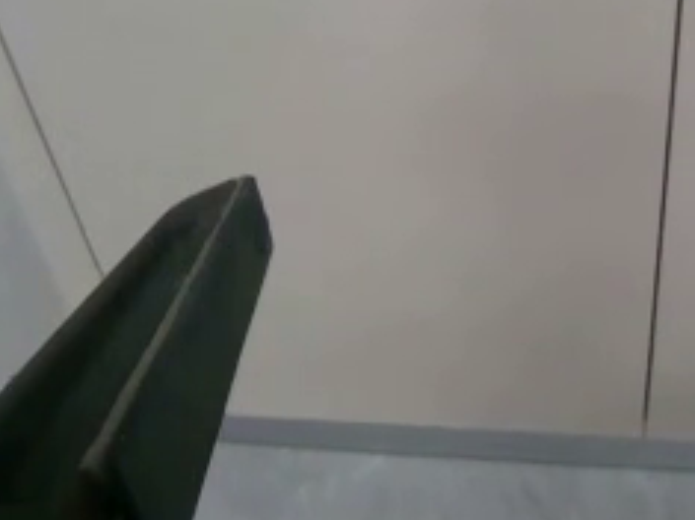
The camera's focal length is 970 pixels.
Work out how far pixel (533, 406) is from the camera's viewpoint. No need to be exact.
It's about 28 in away.
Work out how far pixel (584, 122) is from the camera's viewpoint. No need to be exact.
It's about 21 in away.
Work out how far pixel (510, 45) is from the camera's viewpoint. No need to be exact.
It's about 20 in away.
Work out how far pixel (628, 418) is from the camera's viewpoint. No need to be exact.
It's about 27 in away.
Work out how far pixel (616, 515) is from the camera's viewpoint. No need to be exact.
It's about 31 in away.
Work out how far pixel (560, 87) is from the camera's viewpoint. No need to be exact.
It's about 21 in away.
